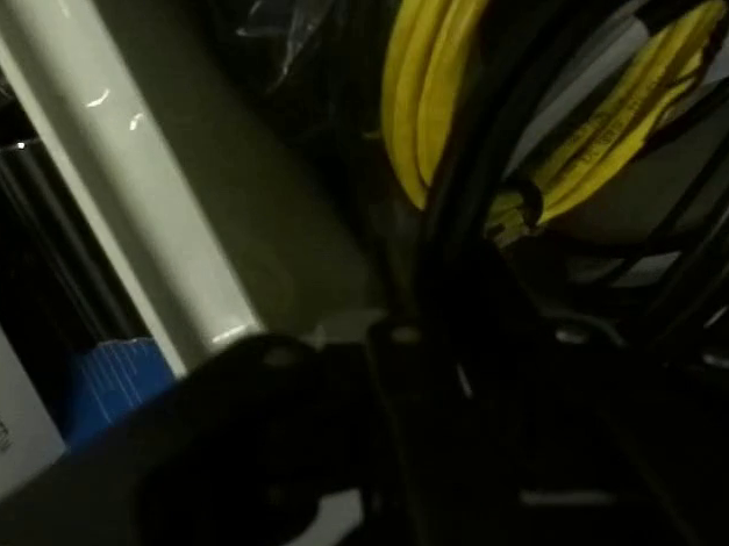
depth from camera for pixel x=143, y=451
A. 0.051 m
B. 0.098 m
B. 0.098 m
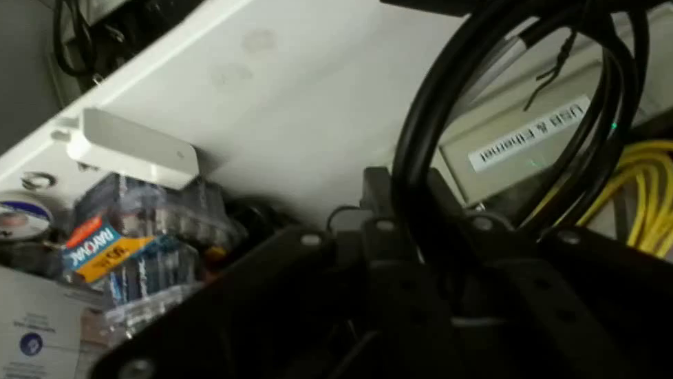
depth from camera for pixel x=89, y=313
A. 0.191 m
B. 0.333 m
B. 0.333 m
